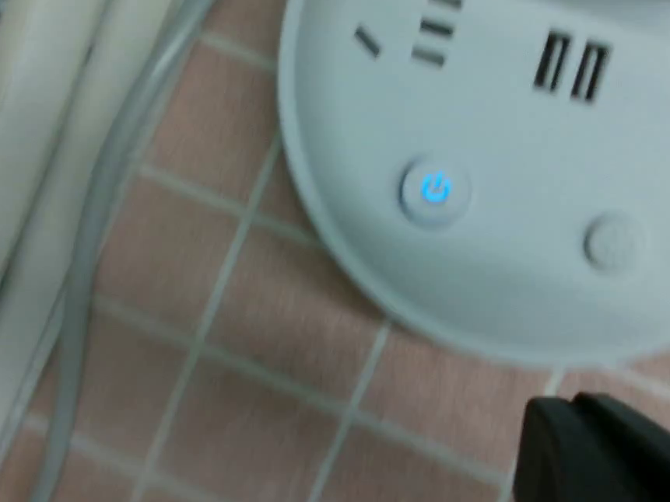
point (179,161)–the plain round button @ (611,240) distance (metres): 0.115
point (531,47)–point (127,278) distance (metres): 0.123
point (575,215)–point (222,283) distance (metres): 0.095
